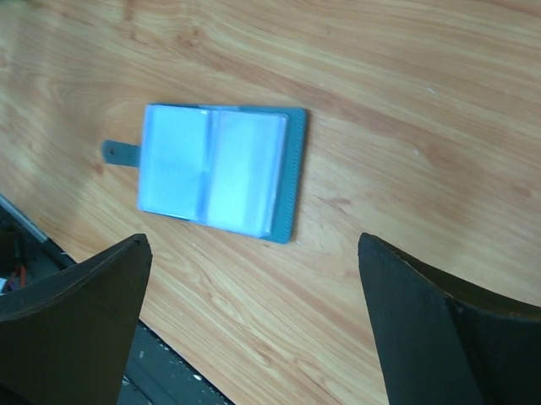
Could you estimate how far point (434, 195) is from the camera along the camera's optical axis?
24.0 centimetres

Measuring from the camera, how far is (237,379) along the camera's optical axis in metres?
0.32

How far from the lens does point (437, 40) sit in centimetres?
23.4

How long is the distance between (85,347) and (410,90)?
0.23m

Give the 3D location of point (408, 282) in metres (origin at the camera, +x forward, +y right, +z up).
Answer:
(0.101, 0.038, -0.022)

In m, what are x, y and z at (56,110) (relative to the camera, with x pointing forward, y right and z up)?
(0.410, -0.251, 0.107)

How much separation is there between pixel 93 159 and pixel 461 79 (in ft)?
1.15

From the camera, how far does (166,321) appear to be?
0.35 meters

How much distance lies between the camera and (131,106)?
1.164ft

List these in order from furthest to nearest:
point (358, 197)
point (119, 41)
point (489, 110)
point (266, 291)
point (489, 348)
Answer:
point (119, 41)
point (266, 291)
point (358, 197)
point (489, 110)
point (489, 348)

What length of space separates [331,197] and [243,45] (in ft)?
0.47

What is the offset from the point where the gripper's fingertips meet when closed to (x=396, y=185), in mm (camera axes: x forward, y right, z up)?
(101, 98, 29)

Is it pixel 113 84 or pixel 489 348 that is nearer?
pixel 489 348

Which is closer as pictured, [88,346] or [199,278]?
[88,346]

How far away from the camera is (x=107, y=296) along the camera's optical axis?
0.343 feet

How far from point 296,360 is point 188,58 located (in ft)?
0.90

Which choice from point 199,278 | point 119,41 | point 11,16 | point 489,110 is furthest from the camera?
point 11,16

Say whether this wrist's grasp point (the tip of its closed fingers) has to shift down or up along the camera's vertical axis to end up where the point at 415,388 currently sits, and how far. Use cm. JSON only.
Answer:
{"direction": "down", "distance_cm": 3.2}

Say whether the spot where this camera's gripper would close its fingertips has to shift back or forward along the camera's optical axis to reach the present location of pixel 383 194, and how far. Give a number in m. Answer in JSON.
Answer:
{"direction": "forward", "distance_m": 0.105}

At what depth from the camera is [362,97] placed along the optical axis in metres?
0.26

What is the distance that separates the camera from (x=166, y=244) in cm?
34.5

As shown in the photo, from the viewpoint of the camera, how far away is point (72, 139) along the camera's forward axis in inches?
15.70

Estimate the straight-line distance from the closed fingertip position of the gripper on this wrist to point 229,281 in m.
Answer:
0.17

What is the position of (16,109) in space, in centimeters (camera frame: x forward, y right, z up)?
(44.6, -32.6, 12.0)

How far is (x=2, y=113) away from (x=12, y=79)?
0.161 ft

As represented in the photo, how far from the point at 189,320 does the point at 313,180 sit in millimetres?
177

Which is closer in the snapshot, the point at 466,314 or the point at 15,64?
the point at 466,314
